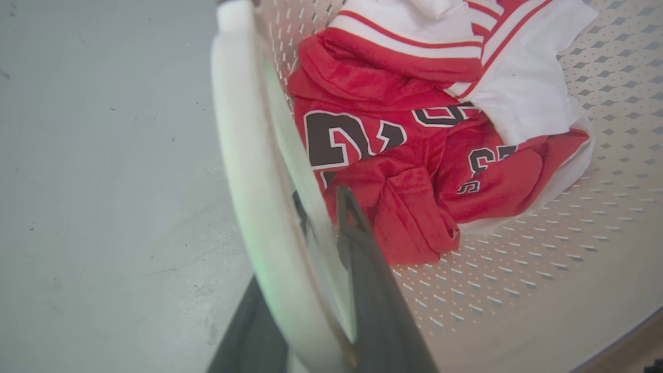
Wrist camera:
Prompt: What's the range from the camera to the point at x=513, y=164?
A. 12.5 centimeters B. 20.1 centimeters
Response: B. 20.1 centimeters

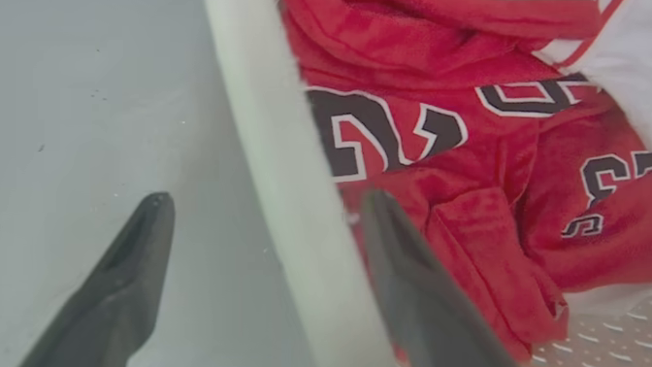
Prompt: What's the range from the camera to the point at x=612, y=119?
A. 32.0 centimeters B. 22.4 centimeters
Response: B. 22.4 centimeters

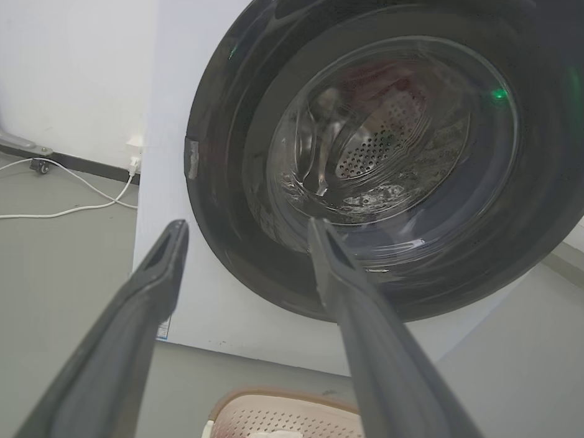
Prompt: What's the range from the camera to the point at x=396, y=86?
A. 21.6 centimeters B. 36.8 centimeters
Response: B. 36.8 centimeters

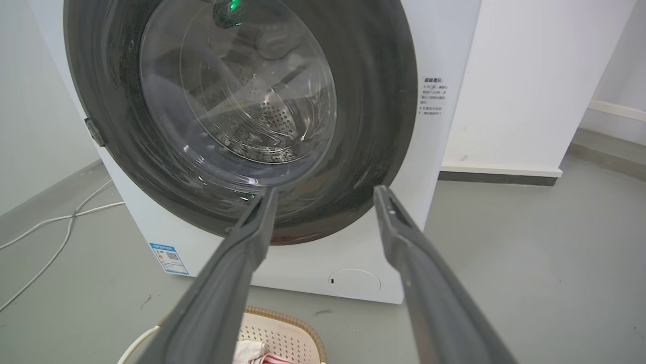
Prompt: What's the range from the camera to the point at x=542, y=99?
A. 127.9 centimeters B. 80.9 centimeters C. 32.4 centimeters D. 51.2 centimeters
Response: B. 80.9 centimeters

